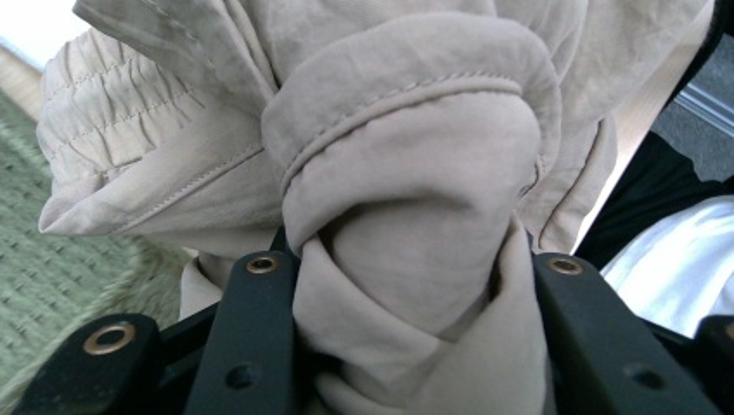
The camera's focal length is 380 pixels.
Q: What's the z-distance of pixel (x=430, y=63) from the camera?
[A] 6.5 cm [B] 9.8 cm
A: [A] 6.5 cm
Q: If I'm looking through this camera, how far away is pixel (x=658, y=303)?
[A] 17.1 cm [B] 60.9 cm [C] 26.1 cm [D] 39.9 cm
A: [C] 26.1 cm
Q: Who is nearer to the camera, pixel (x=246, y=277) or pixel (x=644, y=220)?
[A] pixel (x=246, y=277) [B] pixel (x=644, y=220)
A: [A] pixel (x=246, y=277)
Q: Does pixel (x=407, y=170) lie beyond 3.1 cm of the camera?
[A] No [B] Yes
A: [B] Yes
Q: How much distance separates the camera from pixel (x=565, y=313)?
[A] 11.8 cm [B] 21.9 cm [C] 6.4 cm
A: [C] 6.4 cm
